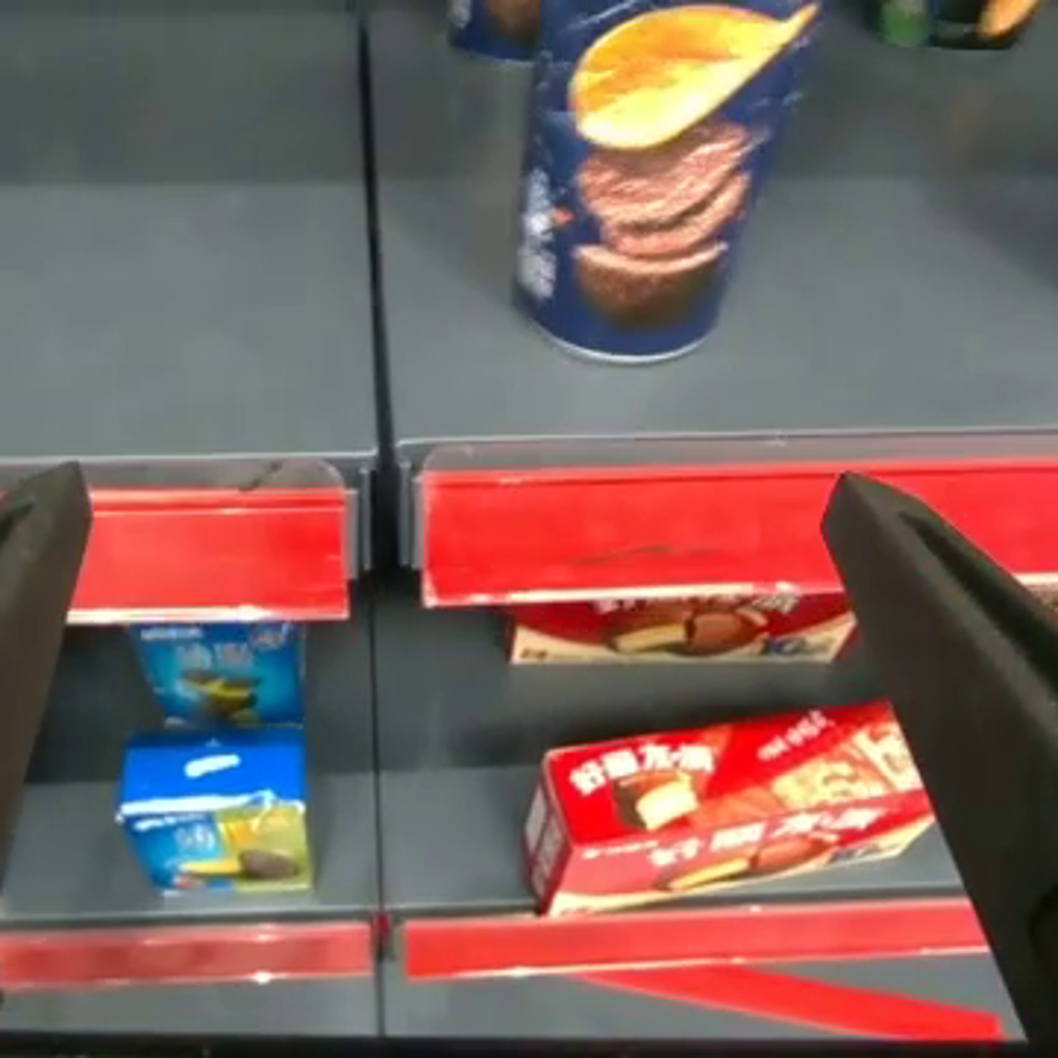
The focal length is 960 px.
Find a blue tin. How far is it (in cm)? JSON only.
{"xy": [218, 665], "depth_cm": 59.8}
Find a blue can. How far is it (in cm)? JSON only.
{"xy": [665, 83], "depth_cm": 23.1}
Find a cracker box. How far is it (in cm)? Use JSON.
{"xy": [677, 812], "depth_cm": 51.8}
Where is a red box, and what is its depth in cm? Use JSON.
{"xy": [789, 627], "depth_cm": 66.4}
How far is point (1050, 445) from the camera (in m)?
0.28
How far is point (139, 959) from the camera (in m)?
0.59
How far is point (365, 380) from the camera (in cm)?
29.5
